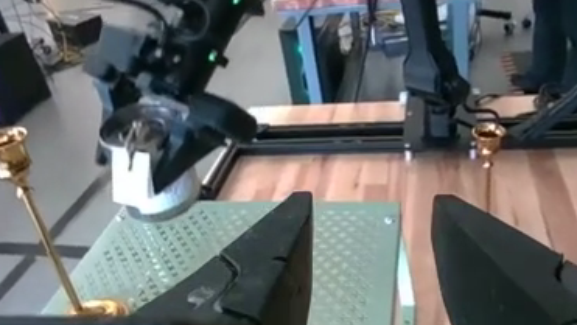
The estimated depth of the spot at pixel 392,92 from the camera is 248.3 cm.
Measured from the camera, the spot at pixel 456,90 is 79.6 cm away.
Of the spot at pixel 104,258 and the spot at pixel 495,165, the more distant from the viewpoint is the spot at pixel 495,165.
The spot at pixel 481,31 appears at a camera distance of 335.2 cm.
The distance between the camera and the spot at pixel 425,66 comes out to 75.6 cm.
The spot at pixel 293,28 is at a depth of 228.0 cm.
